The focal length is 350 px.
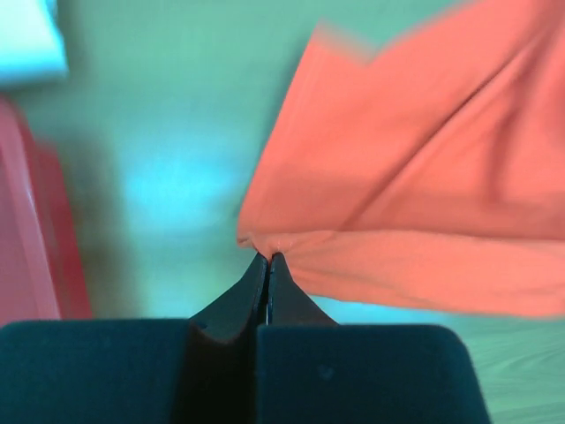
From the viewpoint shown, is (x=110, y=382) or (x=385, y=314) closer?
(x=110, y=382)

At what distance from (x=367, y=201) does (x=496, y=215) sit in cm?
11.7

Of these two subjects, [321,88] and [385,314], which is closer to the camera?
[321,88]

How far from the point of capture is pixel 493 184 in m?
0.30

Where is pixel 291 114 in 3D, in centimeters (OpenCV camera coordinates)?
(0.5, -7.9, 26.7)

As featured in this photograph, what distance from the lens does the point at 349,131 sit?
276 millimetres

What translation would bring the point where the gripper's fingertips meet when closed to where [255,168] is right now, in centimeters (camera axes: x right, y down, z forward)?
(-1.7, -5.7, 13.1)

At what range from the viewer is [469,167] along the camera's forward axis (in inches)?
11.64

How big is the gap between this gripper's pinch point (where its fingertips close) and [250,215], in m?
0.13

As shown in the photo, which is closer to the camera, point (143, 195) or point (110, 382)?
point (110, 382)

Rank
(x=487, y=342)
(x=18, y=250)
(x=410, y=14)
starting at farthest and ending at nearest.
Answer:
(x=487, y=342) > (x=410, y=14) > (x=18, y=250)

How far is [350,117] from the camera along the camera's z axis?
10.77 inches

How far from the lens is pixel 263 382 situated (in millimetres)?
30

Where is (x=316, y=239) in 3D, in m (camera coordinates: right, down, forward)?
(0.026, 0.019, 0.281)

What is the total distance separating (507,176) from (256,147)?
0.22m

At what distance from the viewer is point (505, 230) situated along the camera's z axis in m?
0.30

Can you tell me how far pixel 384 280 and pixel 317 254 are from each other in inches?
2.47

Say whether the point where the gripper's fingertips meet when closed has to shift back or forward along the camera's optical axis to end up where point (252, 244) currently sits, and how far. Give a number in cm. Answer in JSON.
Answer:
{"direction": "forward", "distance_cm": 13.4}

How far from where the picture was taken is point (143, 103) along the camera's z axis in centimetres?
26.6

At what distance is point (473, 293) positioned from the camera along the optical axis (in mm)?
300

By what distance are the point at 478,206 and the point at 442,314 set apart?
3.90 inches

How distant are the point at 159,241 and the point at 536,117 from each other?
333 mm

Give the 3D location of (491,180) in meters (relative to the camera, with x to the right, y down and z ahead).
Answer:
(0.179, -0.031, 0.297)

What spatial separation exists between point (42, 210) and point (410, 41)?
11.44 inches

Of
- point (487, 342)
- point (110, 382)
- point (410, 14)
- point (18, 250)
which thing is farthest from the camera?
point (487, 342)

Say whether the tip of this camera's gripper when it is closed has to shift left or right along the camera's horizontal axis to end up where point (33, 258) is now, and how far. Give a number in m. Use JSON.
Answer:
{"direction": "left", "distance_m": 0.136}

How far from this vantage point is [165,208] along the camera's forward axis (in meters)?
0.28
